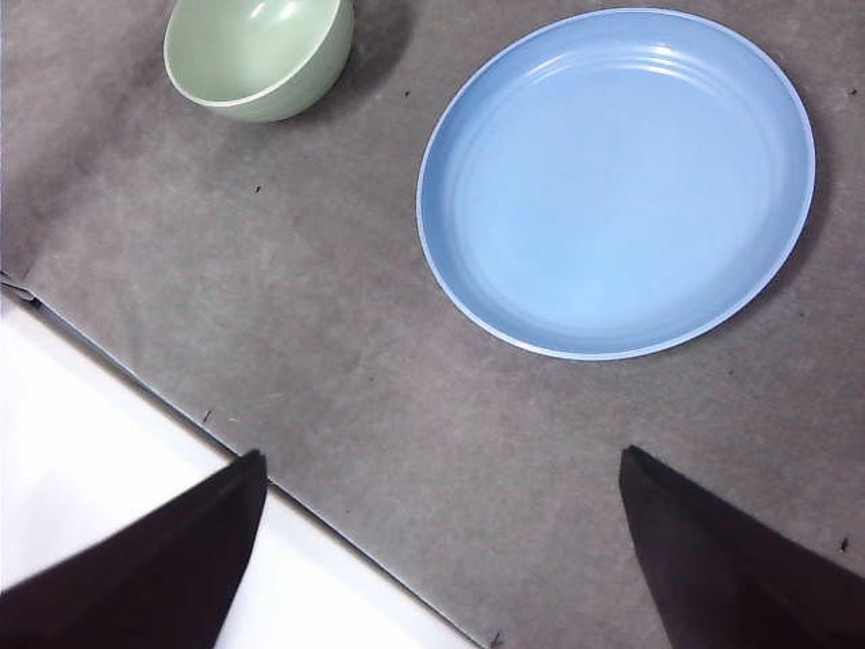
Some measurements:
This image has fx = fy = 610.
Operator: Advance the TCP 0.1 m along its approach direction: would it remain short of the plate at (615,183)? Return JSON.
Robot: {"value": true}
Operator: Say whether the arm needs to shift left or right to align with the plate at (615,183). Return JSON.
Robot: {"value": "right"}
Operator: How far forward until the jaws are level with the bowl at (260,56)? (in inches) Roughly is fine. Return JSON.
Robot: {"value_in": 16}
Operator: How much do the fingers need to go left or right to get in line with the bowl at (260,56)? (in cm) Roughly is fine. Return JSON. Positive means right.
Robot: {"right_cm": -14}
